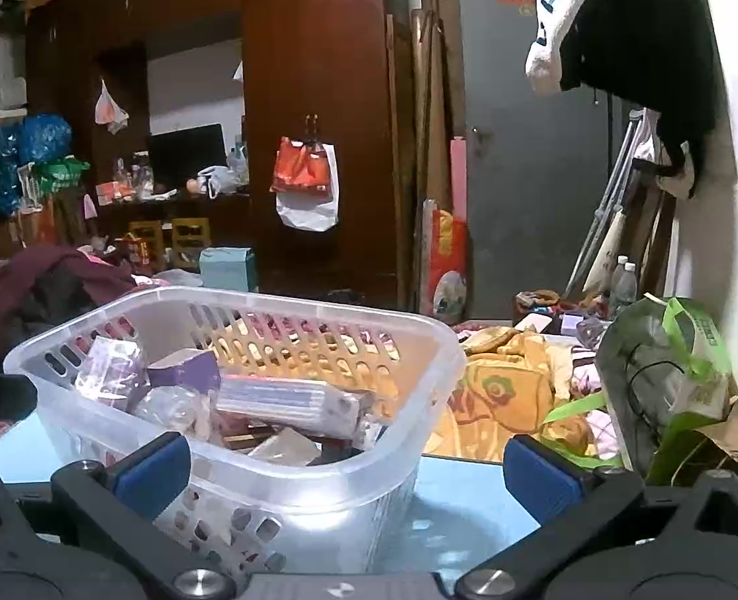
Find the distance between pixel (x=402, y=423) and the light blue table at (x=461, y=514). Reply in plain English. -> distance from pixel (x=402, y=423) to the light blue table at (x=461, y=514) is roughly 0.15 m
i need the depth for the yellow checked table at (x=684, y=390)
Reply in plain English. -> I don't see any yellow checked table in this image.
